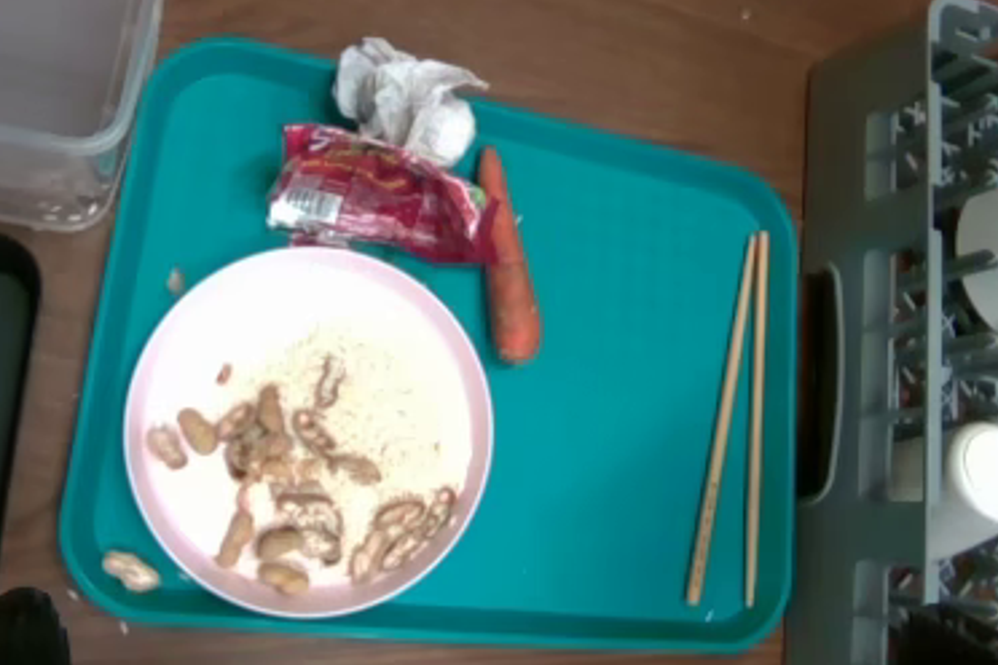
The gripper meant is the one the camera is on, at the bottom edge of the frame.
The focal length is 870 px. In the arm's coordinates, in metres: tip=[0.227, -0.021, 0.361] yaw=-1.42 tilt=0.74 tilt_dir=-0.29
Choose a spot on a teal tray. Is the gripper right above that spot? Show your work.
Teal tray: pixel (567, 567)
Spot straight below the gripper: (211, 533)
Gap right in the image ≈ 0.196 m
Gap up in the image ≈ -0.020 m
Image right, in the arm's axes = (cos(yaw), sin(yaw)) = (cos(-1.42), sin(-1.42)) = (0.150, -0.989)
Image up, in the arm's axes = (-sin(yaw), cos(yaw)) = (0.989, 0.150)
Move = gap right * image right + gap up * image up = 0.196 * (0.150, -0.989) + (-0.020) * (0.989, 0.150) = (0.010, -0.197) m
Goal = tip + move = (0.227, -0.021) + (0.010, -0.197) = (0.237, -0.218) m
Length of the move = sqrt(0.010^2 + (-0.197)^2) = 0.197 m
Lined up (within 0.02 m)? 0.197 >= 0.02, so no
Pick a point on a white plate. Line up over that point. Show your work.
White plate: pixel (261, 301)
Spot straight below the gripper: (211, 533)
Gap right in the image ≈ 0.017 m
Gap up in the image ≈ 0.117 m
Image right, in the arm's axes = (cos(yaw), sin(yaw)) = (cos(-1.42), sin(-1.42)) = (0.150, -0.989)
Image up, in the arm's axes = (-sin(yaw), cos(yaw)) = (0.989, 0.150)
Move = gap right * image right + gap up * image up = 0.017 * (0.150, -0.989) + 0.117 * (0.989, 0.150) = (0.118, 0.001) m
Goal = tip + move = (0.227, -0.021) + (0.118, 0.001) = (0.345, -0.020) m
Length of the move = sqrt(0.118^2 + 0.001^2) = 0.118 m
Lined up to begin with (within 0.02 m)? 0.118 >= 0.02, so no
